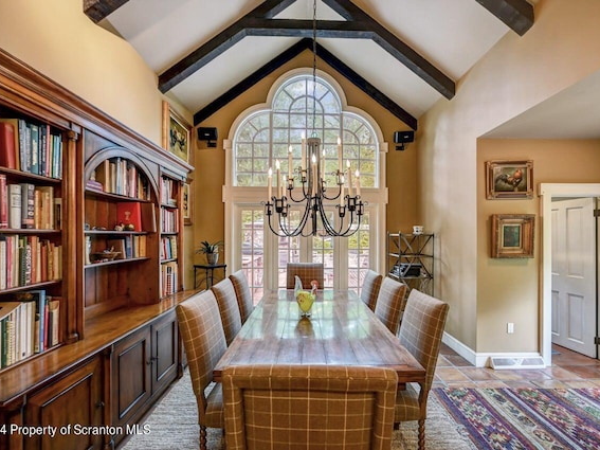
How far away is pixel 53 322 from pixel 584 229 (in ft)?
17.3

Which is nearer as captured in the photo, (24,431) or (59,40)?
(24,431)

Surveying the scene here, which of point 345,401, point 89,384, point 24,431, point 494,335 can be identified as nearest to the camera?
point 345,401

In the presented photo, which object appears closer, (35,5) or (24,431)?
(24,431)

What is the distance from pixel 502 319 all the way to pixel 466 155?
1864 mm

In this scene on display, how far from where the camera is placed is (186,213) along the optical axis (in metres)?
4.69

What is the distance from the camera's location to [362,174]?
5.17 m

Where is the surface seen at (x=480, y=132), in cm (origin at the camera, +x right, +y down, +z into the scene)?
(192, -97, 344)

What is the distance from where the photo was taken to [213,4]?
333 centimetres

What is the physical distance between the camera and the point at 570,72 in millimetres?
2312

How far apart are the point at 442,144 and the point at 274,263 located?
2.91 metres

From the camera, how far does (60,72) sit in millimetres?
2267

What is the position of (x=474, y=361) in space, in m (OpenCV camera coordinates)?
(1.92, 1.50, 3.56)

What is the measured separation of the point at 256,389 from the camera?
1102 millimetres

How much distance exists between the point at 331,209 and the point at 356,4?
2.64 m

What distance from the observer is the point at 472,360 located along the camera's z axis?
11.8ft

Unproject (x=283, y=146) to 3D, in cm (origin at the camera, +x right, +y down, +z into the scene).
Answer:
(-26, -123, 514)

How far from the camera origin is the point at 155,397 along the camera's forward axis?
2.75 m

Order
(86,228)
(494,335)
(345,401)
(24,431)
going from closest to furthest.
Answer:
(345,401) < (24,431) < (86,228) < (494,335)

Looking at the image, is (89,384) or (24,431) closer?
(24,431)

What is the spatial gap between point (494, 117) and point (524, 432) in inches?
107

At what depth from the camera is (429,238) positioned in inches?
185

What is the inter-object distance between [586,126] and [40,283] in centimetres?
466
